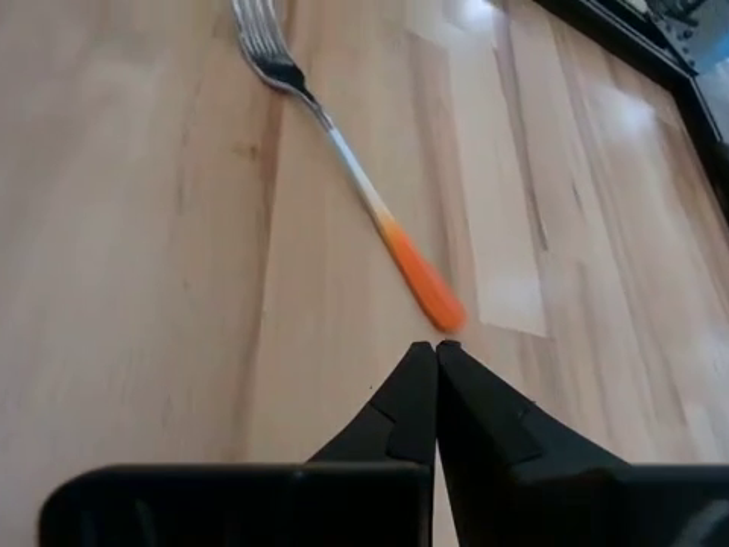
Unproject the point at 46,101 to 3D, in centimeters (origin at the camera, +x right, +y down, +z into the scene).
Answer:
(-9.9, -5.4, 15.8)

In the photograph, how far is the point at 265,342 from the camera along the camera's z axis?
0.516ft

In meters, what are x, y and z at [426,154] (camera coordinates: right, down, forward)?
(0.030, -0.058, 0.239)

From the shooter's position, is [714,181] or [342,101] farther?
[714,181]

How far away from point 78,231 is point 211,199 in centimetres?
4.2

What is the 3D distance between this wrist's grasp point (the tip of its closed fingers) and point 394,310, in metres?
0.080

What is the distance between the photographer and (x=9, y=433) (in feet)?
0.387

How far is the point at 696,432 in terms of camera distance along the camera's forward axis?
24.9 centimetres

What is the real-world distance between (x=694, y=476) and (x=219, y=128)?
18.4 centimetres

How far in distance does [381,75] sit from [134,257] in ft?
0.522

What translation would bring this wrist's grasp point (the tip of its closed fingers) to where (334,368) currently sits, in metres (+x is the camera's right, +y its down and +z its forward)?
(-0.027, 0.012, 0.057)

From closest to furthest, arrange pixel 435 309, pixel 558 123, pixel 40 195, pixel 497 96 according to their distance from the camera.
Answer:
pixel 40 195
pixel 435 309
pixel 497 96
pixel 558 123

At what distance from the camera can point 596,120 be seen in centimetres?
35.8

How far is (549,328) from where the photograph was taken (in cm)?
22.7

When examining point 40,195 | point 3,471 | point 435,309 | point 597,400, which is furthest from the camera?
point 597,400

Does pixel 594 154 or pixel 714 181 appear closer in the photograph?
pixel 594 154

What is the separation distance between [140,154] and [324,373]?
0.308ft

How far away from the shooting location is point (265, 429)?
5.73 inches

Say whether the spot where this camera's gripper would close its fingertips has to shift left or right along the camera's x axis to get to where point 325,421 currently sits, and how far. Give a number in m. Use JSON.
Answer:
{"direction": "left", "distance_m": 0.029}

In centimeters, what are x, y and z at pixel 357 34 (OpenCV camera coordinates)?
(-0.3, -12.4, 25.6)

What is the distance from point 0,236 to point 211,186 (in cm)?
6.1

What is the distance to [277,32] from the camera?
0.225 m

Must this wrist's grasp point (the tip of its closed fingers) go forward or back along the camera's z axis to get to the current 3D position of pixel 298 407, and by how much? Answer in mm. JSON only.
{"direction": "forward", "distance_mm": 45}

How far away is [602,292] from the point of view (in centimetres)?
26.3

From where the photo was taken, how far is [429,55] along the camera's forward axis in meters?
0.281

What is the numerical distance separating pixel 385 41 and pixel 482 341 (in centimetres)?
16.9
